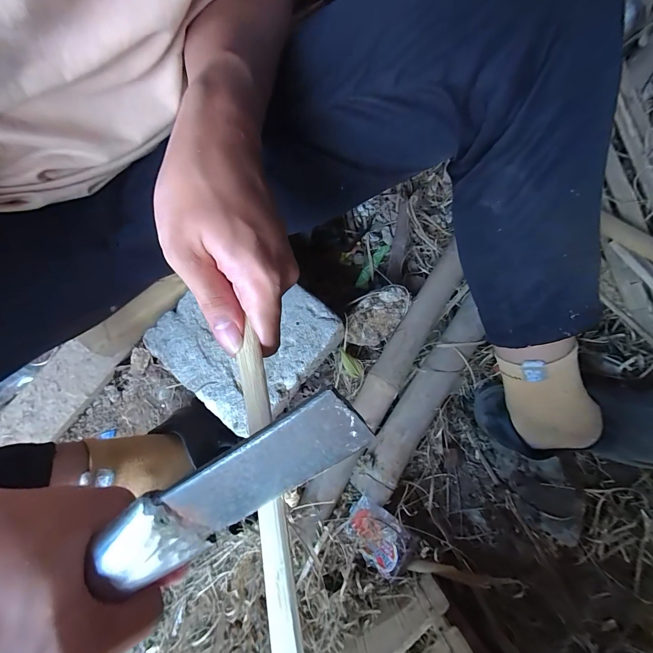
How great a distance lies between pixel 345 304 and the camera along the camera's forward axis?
0.50 meters

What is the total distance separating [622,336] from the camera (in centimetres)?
48.5

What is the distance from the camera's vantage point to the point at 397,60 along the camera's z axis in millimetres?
227

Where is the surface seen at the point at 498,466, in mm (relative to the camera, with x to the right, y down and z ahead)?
(255, 206, 473)

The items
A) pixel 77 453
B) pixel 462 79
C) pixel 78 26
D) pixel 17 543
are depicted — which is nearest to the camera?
pixel 17 543

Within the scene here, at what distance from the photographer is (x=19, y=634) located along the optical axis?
0.12 metres

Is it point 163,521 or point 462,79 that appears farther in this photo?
point 462,79

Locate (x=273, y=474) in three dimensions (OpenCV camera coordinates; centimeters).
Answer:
(-2.2, 6.3, 13.6)

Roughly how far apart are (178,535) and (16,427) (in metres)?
0.50

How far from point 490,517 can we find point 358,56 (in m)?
0.56

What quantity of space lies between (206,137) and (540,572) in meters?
0.60

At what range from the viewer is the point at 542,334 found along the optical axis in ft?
1.10

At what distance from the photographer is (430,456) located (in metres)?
0.47

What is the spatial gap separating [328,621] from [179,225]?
1.482 feet

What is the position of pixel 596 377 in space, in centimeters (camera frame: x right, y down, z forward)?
(39.1, 7.3, 46.3)

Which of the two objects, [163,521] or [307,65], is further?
[307,65]

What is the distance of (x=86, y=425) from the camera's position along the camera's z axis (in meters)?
0.48

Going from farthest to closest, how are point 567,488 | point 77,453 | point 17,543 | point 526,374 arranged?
1. point 567,488
2. point 526,374
3. point 77,453
4. point 17,543

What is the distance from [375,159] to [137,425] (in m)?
0.49

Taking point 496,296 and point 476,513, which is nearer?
point 496,296

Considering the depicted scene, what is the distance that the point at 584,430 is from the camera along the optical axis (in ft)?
1.26

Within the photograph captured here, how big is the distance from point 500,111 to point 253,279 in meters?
0.23

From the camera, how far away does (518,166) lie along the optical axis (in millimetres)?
264
